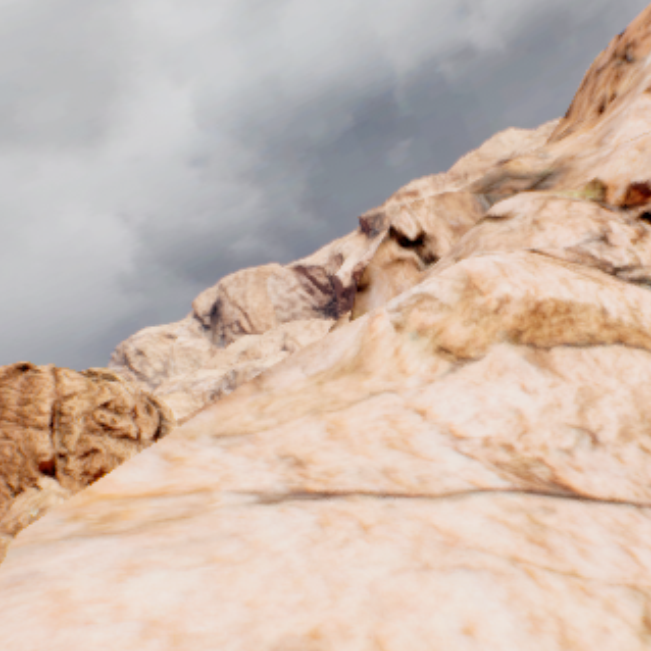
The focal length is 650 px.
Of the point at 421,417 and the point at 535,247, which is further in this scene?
the point at 535,247

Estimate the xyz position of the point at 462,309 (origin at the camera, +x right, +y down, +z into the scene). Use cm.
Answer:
(193, -21, 892)

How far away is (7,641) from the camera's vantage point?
379 cm

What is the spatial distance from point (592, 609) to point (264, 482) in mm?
2894

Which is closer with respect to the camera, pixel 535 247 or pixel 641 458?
pixel 641 458

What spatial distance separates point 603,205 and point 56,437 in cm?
5943

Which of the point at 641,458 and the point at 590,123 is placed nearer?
the point at 641,458

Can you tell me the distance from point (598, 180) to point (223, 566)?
12.7m

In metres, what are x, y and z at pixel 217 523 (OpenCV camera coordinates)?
(-0.80, 1.53, 5.08)

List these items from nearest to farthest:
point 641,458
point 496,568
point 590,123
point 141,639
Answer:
point 141,639 → point 496,568 → point 641,458 → point 590,123

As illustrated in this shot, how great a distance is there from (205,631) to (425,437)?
12.4 ft

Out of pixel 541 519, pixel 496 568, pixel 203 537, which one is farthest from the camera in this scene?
pixel 541 519

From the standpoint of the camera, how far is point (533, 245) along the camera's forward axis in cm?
1251

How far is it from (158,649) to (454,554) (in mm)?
2129

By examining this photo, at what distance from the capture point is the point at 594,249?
1164 centimetres

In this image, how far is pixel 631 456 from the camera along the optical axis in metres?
7.06

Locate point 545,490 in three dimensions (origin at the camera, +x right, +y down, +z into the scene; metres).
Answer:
(2.11, 1.58, 5.98)

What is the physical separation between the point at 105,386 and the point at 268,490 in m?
62.9

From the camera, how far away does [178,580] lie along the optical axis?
433 cm

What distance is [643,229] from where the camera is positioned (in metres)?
12.3

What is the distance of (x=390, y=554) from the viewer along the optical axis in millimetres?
4676

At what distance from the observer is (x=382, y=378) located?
8.30 m

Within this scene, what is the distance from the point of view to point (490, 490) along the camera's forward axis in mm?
5833
